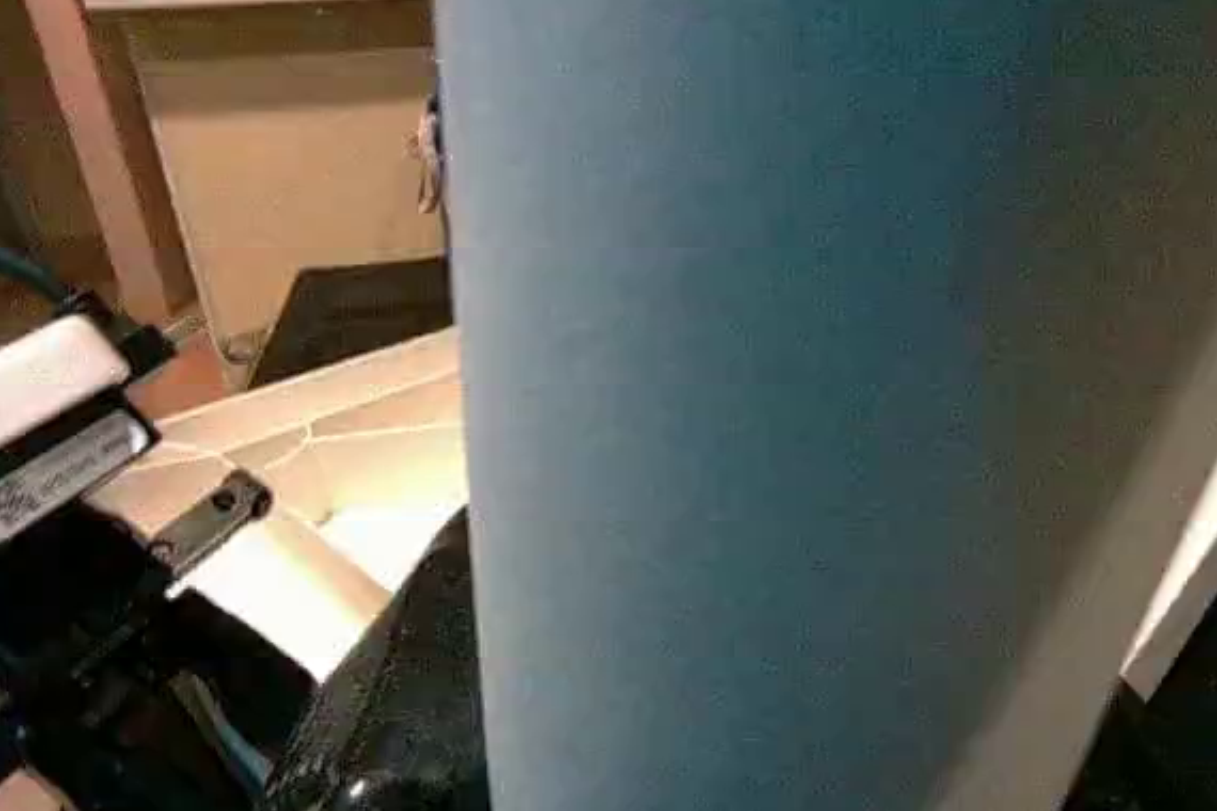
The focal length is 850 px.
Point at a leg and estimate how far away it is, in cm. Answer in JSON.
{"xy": [814, 432], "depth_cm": 4.7}
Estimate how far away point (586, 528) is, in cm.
5.3
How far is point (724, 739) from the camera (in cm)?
5.8
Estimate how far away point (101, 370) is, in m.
0.18
